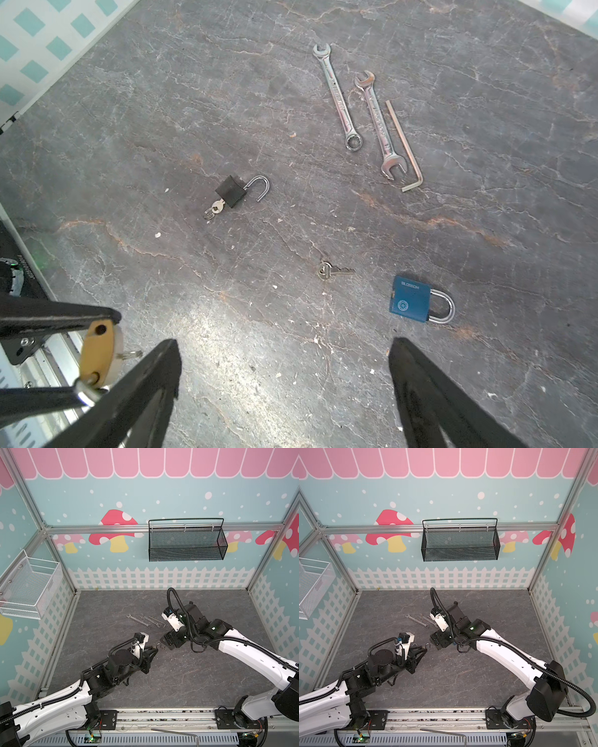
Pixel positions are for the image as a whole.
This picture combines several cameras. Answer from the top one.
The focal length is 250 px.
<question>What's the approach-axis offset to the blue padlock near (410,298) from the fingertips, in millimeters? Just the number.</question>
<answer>136</answer>
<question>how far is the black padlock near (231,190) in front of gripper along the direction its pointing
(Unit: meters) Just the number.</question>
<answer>0.243</answer>
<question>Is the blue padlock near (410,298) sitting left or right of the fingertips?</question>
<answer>right</answer>
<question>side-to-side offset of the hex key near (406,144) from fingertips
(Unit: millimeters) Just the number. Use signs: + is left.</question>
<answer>-155</answer>
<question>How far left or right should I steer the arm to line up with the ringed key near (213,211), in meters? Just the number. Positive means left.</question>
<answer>0.091</answer>
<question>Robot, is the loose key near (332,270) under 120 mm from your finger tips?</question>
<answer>no</answer>
